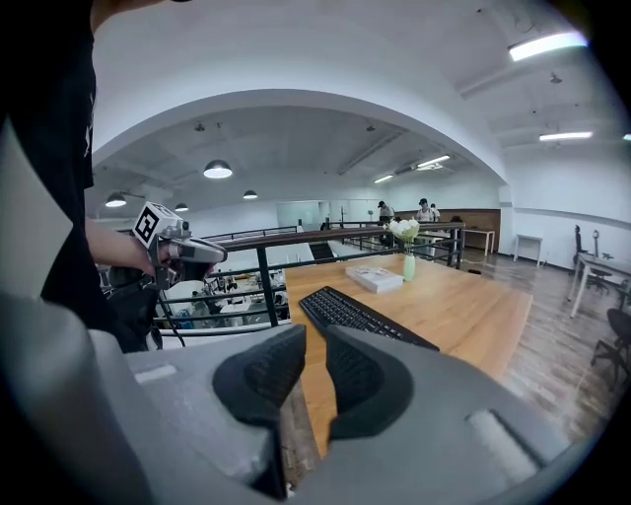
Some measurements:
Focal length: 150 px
From the camera's viewpoint, the farther of the keyboard located at (356,315) and the surface at (454,250) is the surface at (454,250).
Between the surface at (271,197) and the surface at (280,123), the object deeper in the scene is the surface at (271,197).
Along the camera's viewing axis, the surface at (256,132) is 3.0 m out.
Looking through the camera, the surface at (290,234) is about 1.1 m away.
Along the camera's viewing axis, the surface at (391,167) is 5.3 m out.
The range from the camera to the surface at (379,133) is 3.2 m.
